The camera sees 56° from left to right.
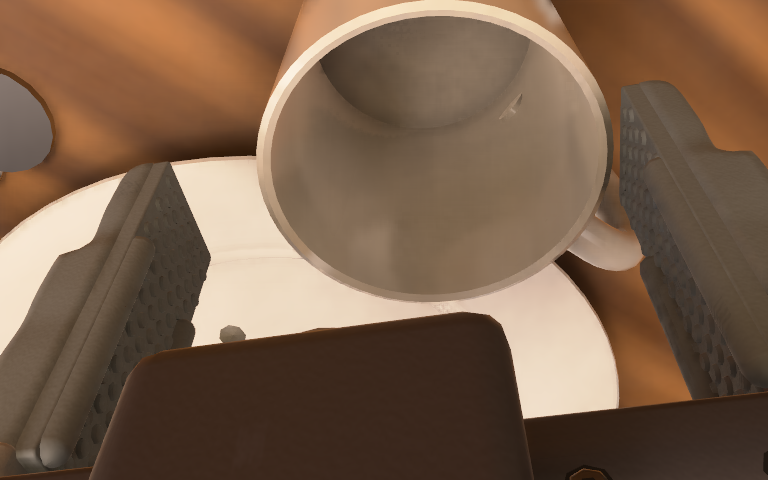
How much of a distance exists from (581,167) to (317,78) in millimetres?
89

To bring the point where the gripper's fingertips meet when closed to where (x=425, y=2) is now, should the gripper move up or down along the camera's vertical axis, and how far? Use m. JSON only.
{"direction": "up", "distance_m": 0.030}

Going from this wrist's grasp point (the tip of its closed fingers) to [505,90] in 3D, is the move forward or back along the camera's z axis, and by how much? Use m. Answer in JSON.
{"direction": "forward", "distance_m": 0.070}

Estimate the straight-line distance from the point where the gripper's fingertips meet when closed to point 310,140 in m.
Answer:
0.045

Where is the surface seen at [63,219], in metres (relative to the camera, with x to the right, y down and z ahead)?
(-0.109, -0.007, 0.243)

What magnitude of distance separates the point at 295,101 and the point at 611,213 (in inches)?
3.65

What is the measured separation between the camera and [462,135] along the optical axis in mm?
228

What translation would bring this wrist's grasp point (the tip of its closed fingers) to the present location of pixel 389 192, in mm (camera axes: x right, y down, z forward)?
(-1, 0, 49)

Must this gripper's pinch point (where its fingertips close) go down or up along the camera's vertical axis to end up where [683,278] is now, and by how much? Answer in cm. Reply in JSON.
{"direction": "down", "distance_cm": 2.0}

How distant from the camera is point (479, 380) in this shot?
51 mm

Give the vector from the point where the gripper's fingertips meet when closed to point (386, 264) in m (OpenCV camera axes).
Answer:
(-0.002, 0.020, 0.025)

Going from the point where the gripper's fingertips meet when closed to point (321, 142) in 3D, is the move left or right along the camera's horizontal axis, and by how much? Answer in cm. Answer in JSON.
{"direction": "left", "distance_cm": 2.1}

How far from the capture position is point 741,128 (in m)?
0.242

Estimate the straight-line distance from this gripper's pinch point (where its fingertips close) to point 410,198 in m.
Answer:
0.049

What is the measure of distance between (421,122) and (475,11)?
104 mm

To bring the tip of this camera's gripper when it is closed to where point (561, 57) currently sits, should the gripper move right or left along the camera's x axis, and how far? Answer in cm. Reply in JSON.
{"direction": "right", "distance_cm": 3.1}

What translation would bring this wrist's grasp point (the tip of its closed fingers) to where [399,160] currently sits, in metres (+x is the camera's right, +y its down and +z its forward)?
(0.002, -0.011, 0.063)

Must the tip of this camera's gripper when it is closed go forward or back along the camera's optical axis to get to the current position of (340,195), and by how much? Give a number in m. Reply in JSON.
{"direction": "forward", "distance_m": 0.036}

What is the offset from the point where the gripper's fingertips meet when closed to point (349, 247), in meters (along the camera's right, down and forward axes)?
(-0.012, 0.015, 0.023)

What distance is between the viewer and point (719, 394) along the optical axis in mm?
109
